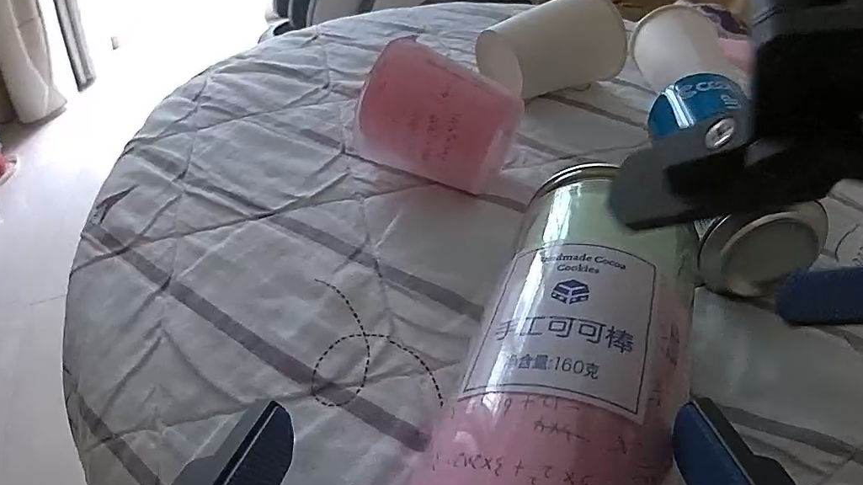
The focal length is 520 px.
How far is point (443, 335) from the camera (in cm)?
19.4
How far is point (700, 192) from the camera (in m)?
0.091
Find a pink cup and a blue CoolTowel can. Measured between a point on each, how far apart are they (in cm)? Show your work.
Pink cup: pixel (428, 115), depth ≈ 22.7 cm
Blue CoolTowel can: pixel (703, 96), depth ≈ 23.5 cm
Offset in the image plane ≈ 13.7 cm
Depth offset = 23.5 − 22.7 = 0.8 cm
Total distance = √(offset in the image plane² + depth offset²) = √(13.7² + 0.8²) = 13.7 cm
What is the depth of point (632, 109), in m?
0.337
